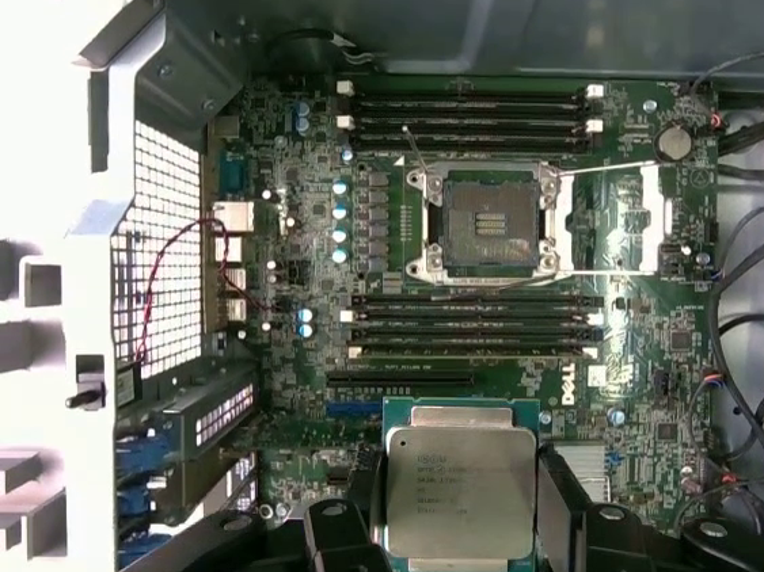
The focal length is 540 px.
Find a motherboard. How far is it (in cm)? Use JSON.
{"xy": [490, 237], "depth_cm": 33.2}
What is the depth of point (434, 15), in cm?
26.2
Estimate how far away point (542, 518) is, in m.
0.143
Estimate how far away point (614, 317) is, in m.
0.338
